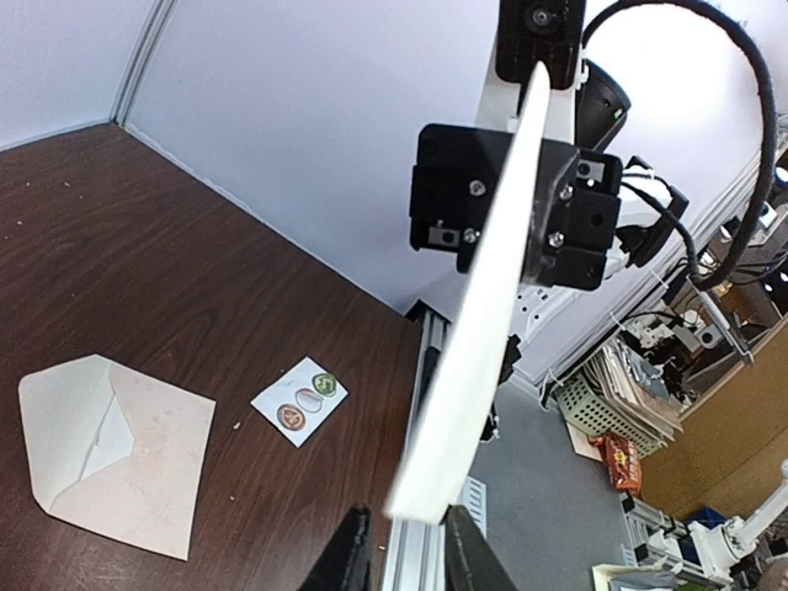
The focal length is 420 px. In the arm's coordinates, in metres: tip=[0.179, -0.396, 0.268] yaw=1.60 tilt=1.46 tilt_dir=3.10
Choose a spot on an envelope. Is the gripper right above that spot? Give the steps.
Envelope: pixel (116, 437)
Spot straight below the gripper: below the image
Error right in the image ≈ -0.127 m
Error up in the image ≈ 0.122 m
Image right, in the arm's axes = (cos(yaw), sin(yaw)) = (cos(1.60), sin(1.60)) = (-0.029, 1.000)
Image up, in the arm's axes = (-sin(yaw), cos(yaw)) = (-1.000, -0.029)
Move = error right × image right + error up × image up = -0.127 × (-0.029, 1.000) + 0.122 × (-1.000, -0.029) = (-0.118, -0.131) m
Goal = tip + move = (0.179, -0.396) + (-0.118, -0.131) = (0.061, -0.527) m
Length of the move = √((-0.118)² + (-0.131)²) = 0.176 m
Lined up (within 0.02 m)? 0.176 ≥ 0.02, so no
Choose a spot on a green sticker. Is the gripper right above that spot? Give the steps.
Green sticker: pixel (324, 382)
Spot straight below the gripper: below the image
Error right in the image ≈ 0.041 m
Error up in the image ≈ 0.309 m
Image right, in the arm's axes = (cos(yaw), sin(yaw)) = (cos(1.60), sin(1.60)) = (-0.029, 1.000)
Image up, in the arm's axes = (-sin(yaw), cos(yaw)) = (-1.000, -0.029)
Move = error right × image right + error up × image up = 0.041 × (-0.029, 1.000) + 0.309 × (-1.000, -0.029) = (-0.310, 0.032) m
Goal = tip + move = (0.179, -0.396) + (-0.310, 0.032) = (-0.131, -0.364) m
Length of the move = √((-0.310)² + 0.032²) = 0.312 m
Lined up (within 0.02 m)? 0.312 ≥ 0.02, so no
